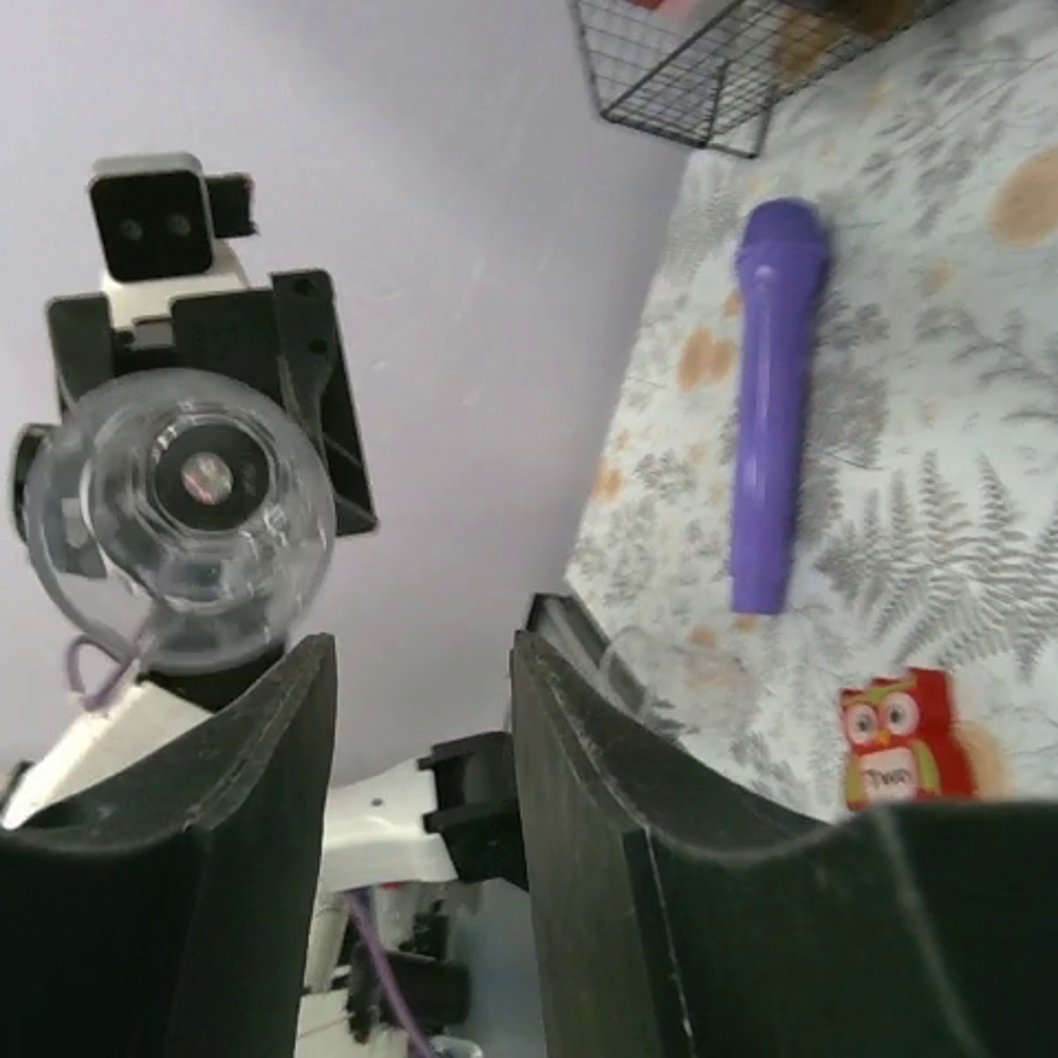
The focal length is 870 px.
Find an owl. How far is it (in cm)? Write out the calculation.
Position in the image: (904, 750)
Edges: (850, 743), (953, 731)
Span in pixels = sqrt((953 - 850)^2 + (743 - 731)^2) = 104 px
Physical span: about 4.2 cm
Distance from the camera = focal length * physical span / span in pixels = 870 * 4.2 / 104 = 35.1 cm
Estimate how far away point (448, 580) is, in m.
0.84
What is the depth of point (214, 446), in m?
0.23
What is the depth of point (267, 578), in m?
0.20
